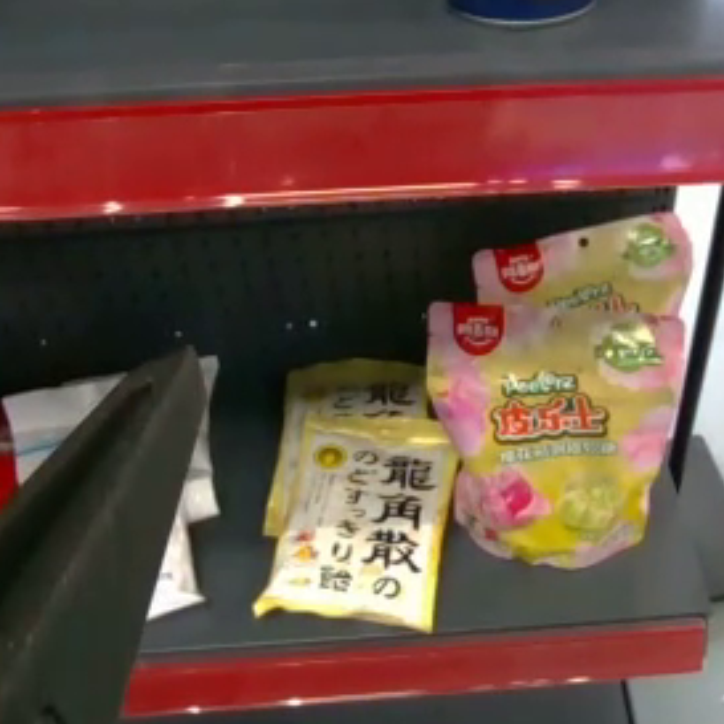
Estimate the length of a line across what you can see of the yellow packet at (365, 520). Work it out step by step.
Physical size ≈ 11.9 cm
Endpoints: (292, 509), (444, 533)
Size in the image = √((444 - 292)² + (533 - 509)²) = 154 px
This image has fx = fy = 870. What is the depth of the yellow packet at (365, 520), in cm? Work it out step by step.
Distance from the camera = focal length · physical size / size in the image = 870 · 11.9 / 154 = 67.2 cm
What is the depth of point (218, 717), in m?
0.997
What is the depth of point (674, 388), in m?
0.565
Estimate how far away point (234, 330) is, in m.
0.780
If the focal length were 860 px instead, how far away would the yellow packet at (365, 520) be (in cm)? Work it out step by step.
Distance from the camera = focal length · physical size / size in the image = 860 · 11.9 / 154 = 66.5 cm
